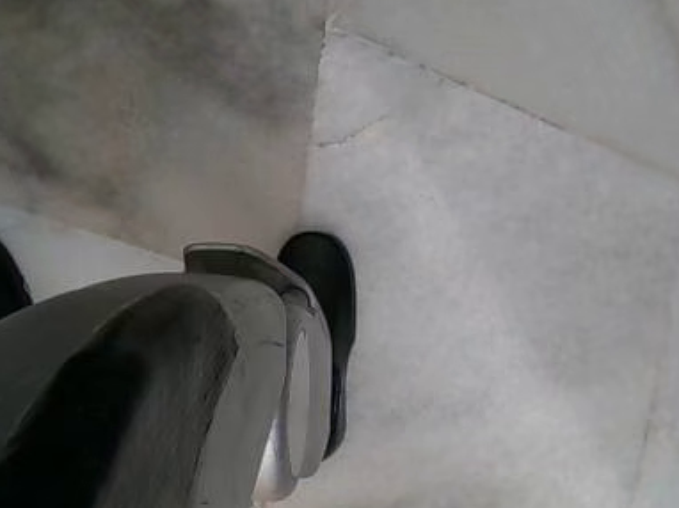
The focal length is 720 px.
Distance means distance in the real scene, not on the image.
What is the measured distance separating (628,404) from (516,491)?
0.12 meters

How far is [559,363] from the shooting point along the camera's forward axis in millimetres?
603

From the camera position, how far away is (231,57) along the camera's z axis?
57.8 cm

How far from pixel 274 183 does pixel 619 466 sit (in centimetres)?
37.8

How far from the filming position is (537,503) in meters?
0.62

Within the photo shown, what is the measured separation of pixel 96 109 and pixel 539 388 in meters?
0.43

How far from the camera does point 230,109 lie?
58.3 cm

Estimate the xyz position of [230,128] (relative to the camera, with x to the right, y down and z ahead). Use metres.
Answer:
(-0.087, -0.100, 0.584)

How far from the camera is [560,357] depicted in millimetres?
603

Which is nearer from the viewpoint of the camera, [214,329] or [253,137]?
[214,329]

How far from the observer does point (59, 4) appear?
0.58m

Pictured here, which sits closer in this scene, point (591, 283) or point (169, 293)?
point (169, 293)

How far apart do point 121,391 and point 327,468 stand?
22.75 inches

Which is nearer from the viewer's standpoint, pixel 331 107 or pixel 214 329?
pixel 214 329

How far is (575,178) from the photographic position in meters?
0.58

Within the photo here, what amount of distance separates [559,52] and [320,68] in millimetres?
188

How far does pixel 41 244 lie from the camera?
0.60 m

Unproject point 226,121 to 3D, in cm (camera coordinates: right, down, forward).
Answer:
(-9.0, -10.6, 58.4)

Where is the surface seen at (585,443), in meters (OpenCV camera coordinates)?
(0.210, 0.161, 0.612)

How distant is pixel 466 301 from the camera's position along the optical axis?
1.964 ft

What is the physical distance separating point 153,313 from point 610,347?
22.64 inches
